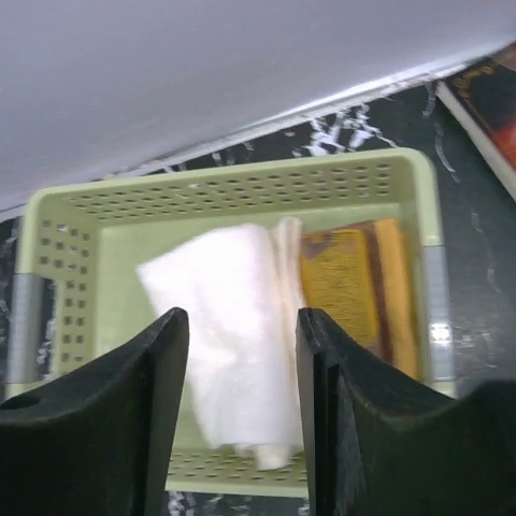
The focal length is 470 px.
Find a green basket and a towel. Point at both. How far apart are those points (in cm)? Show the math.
Green basket: pixel (100, 226), depth ≈ 42.3 cm
Towel: pixel (214, 276), depth ≈ 33.5 cm
Difference across the image ≈ 12.2 cm
Depth difference = 42.3 - 33.5 = 8.8 cm
Straight-line distance = sqrt(difference across the image^2 + depth difference^2) = sqrt(12.2^2 + 8.8^2) = 15.0 cm
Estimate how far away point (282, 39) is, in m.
0.333
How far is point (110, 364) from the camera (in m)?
0.094
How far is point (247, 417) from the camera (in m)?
0.294
